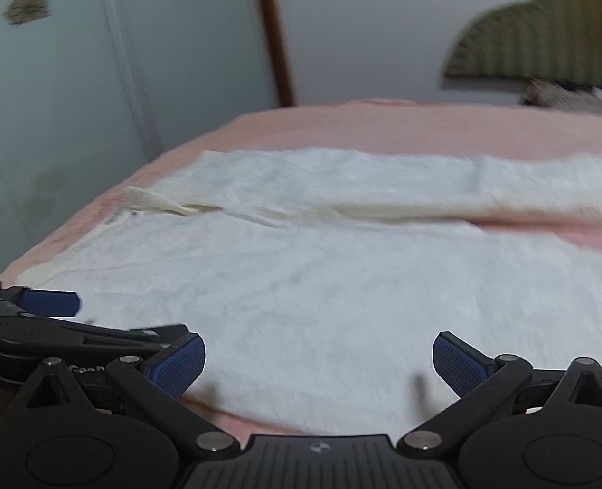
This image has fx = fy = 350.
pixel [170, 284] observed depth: 306 mm.
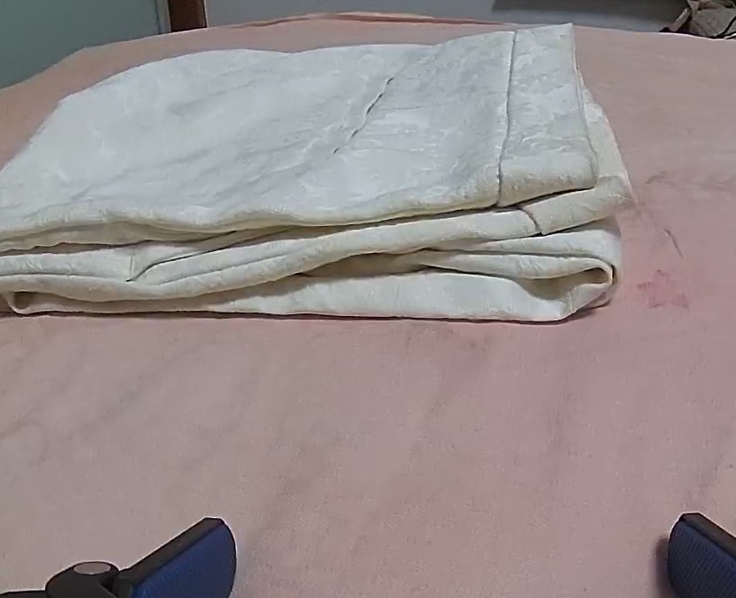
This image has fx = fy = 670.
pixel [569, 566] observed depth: 132 mm.
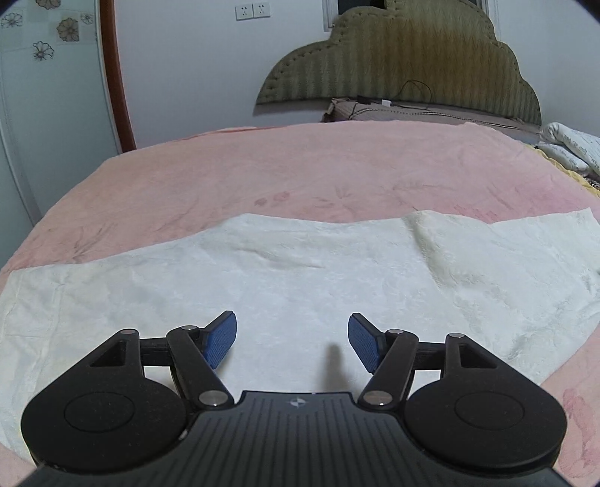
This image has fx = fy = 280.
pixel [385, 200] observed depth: 373 mm.
